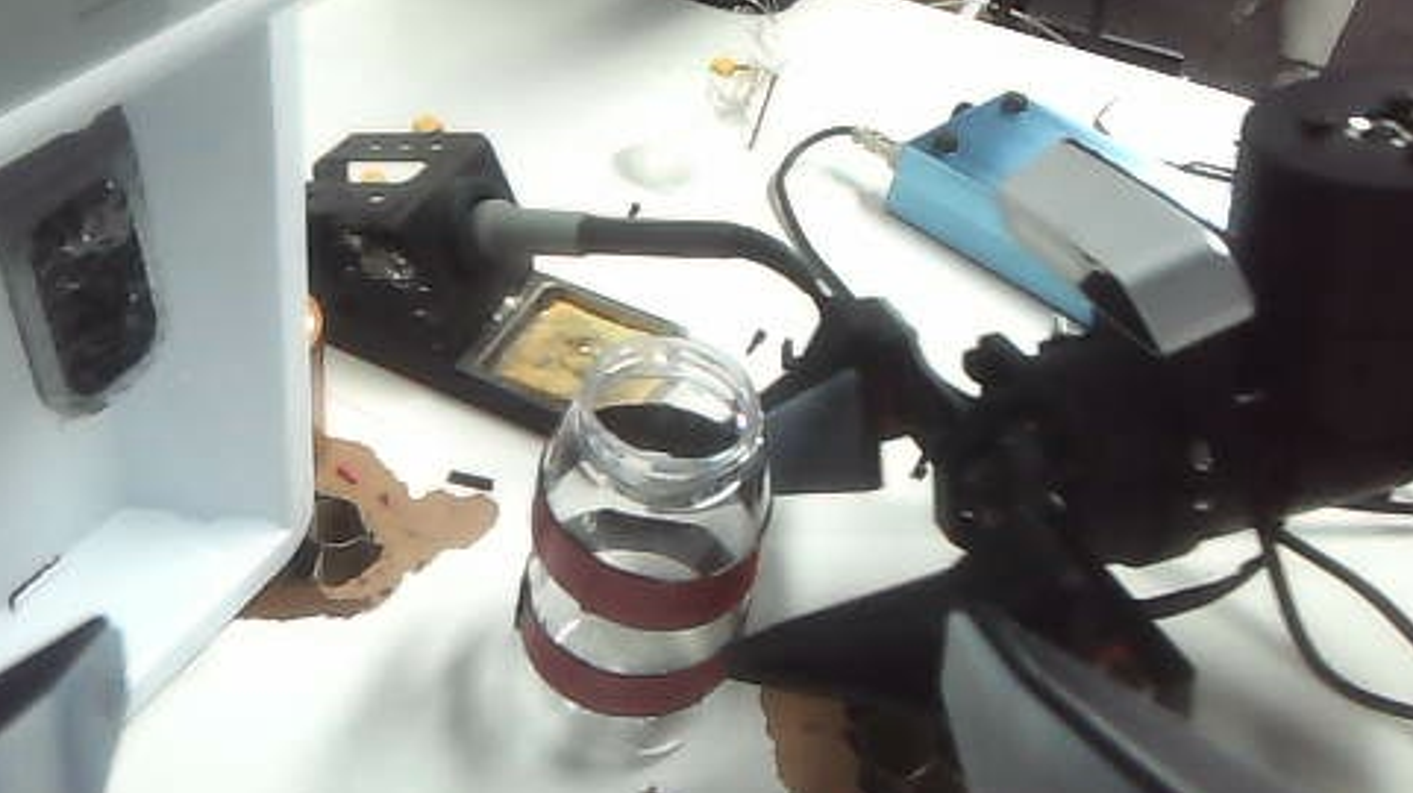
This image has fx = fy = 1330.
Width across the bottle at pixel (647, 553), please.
~0.060 m
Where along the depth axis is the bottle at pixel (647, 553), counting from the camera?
~0.339 m
